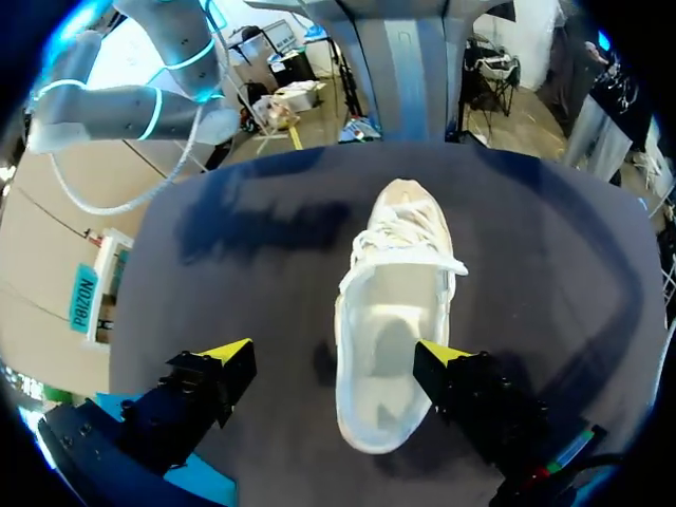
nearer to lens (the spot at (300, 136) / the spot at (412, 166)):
spot at (412, 166)
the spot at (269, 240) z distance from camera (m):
0.346
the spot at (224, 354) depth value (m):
0.080
